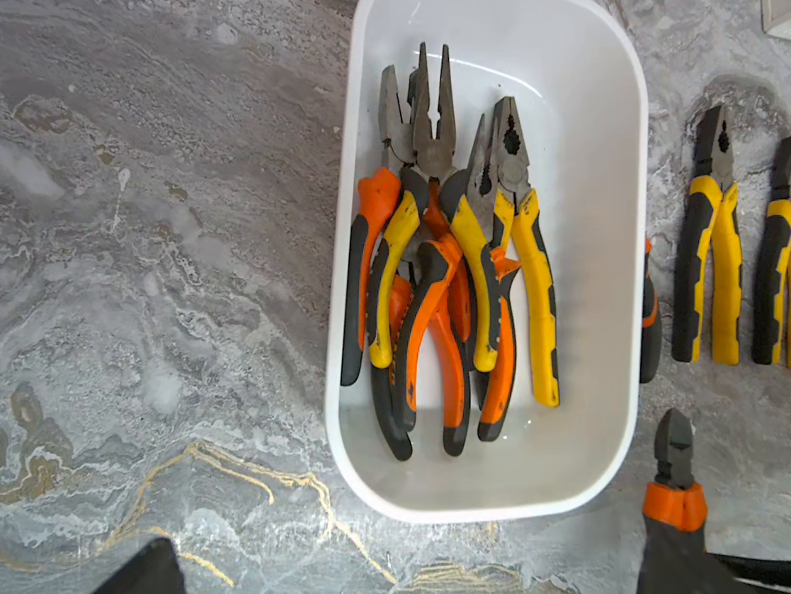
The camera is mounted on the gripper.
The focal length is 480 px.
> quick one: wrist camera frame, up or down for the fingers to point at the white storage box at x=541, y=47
up
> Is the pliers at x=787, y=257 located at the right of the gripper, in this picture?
yep
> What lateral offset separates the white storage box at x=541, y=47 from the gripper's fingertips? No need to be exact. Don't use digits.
seven centimetres to the right
